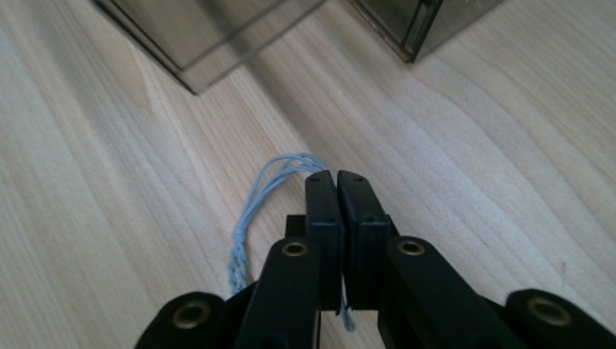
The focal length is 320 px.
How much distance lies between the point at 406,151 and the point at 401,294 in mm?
83

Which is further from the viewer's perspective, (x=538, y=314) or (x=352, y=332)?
(x=352, y=332)

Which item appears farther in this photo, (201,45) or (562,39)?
(562,39)

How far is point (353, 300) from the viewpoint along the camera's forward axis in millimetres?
78

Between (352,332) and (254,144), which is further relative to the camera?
(254,144)

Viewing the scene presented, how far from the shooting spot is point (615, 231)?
0.402ft

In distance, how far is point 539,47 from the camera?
14.1 centimetres

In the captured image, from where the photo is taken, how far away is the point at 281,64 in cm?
14.5

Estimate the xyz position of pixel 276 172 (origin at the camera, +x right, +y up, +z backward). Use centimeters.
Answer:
(-1.3, 0.1, -13.4)

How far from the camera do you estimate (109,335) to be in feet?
0.405

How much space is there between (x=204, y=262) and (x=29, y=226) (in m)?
0.079

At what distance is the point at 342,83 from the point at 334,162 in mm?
36

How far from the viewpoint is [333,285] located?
77 millimetres

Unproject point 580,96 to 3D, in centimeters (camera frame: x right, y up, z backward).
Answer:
(11.7, 3.3, -13.5)

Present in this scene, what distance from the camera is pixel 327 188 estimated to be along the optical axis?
0.307ft

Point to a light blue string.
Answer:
[253, 208]

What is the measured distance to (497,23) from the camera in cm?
14.4

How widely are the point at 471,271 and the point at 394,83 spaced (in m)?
0.084
